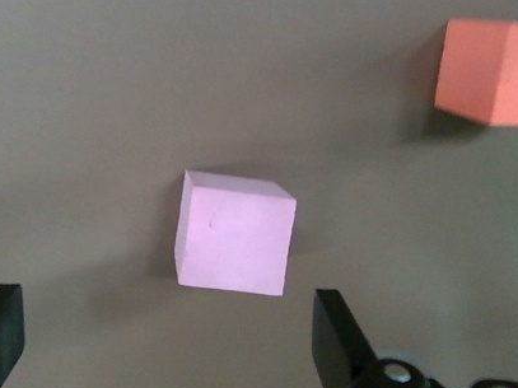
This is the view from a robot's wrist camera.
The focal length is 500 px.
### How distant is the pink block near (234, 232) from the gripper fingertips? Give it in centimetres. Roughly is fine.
12

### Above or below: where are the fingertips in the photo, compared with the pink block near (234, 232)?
below

